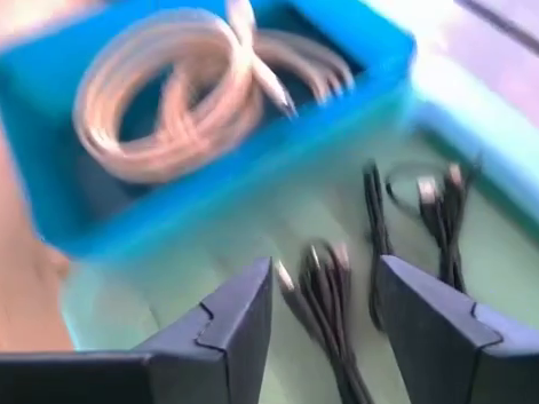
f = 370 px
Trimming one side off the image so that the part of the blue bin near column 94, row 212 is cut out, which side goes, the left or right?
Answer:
Left.
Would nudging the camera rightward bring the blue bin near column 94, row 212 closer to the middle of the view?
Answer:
No.
